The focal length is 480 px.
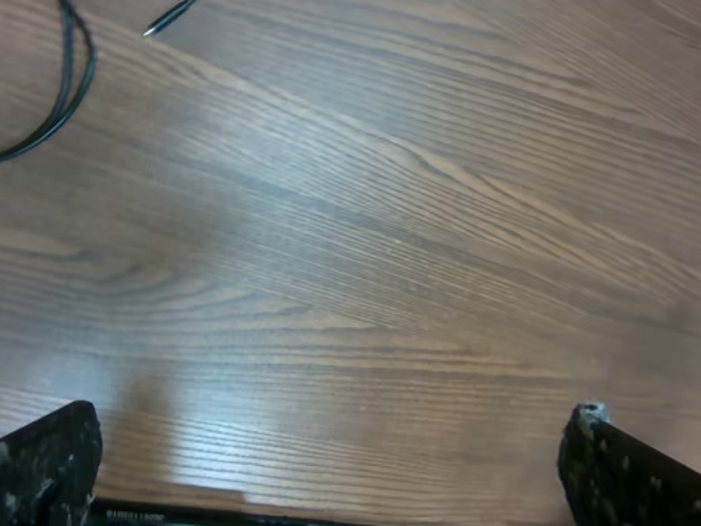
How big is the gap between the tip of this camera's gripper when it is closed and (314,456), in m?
0.386

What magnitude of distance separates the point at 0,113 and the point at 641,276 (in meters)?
0.619

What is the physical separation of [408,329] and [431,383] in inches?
2.61

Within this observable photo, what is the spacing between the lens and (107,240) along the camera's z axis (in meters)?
0.352

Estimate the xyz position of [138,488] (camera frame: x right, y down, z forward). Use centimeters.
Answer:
(-18.3, 19.4, 39.9)

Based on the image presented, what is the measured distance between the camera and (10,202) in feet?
1.071

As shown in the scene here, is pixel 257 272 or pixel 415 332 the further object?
pixel 415 332

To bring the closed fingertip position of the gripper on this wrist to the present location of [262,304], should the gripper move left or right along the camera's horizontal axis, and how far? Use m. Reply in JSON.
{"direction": "left", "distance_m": 0.071}

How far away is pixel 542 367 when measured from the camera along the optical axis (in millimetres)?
518

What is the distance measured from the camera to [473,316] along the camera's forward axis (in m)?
0.474

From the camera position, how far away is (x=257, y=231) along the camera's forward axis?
38.7 centimetres

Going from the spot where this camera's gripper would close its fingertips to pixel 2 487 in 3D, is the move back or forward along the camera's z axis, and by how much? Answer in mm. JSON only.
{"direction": "back", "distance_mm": 29}

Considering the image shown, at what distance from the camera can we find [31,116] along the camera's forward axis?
0.320m

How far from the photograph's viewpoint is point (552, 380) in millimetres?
526

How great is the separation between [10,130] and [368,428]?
0.385 metres

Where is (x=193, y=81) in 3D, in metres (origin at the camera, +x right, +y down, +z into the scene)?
(-0.117, -0.135, 0.349)

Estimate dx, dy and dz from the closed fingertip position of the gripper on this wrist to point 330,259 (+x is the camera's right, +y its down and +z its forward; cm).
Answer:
(-1.4, -3.7, 31.8)

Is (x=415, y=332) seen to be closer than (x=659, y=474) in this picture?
No

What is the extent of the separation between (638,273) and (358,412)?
0.349 metres

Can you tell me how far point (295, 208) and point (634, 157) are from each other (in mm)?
362

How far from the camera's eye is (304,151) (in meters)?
0.387

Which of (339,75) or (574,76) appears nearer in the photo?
(339,75)

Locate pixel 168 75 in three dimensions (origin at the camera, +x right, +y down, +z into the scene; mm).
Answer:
(-134, -138, 343)

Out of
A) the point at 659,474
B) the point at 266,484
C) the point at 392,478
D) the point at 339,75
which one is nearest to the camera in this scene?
the point at 659,474

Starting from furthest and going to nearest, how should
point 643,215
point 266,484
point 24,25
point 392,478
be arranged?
point 643,215 > point 392,478 > point 266,484 > point 24,25

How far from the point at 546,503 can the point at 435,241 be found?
362mm

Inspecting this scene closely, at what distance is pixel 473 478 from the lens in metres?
0.519
